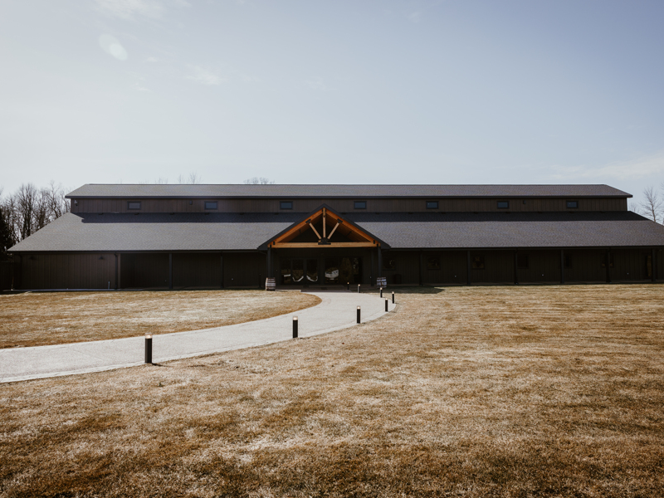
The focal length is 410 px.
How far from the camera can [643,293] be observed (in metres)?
21.5

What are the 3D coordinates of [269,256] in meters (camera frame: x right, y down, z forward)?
(-4.13, 0.52, 26.96)

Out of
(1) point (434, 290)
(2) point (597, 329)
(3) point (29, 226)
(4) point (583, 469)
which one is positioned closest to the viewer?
(4) point (583, 469)

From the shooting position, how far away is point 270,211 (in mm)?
36439

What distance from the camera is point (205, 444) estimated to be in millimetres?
4359

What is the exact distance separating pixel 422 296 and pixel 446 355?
13.6m

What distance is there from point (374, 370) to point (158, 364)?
4122 mm

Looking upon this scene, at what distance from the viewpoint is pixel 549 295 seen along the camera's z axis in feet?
70.4

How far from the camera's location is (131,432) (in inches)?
185

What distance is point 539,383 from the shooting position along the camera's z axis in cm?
624

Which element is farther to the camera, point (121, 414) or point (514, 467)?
point (121, 414)

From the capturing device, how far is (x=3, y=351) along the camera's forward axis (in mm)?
8907

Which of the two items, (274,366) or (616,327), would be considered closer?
(274,366)

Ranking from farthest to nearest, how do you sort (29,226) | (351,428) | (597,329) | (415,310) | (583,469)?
(29,226) → (415,310) → (597,329) → (351,428) → (583,469)

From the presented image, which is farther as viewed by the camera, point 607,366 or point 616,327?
point 616,327

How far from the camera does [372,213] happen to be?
120ft

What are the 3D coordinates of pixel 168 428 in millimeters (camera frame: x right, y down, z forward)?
(-1899, 2094, 4774)

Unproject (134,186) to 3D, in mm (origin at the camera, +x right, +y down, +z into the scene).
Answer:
(-19060, -6032, 39540)

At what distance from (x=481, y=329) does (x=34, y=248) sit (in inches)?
1198

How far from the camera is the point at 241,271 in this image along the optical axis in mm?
30789

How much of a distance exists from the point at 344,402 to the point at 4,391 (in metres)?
5.16

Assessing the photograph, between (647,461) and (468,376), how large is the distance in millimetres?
2880

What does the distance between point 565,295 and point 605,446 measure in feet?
64.2
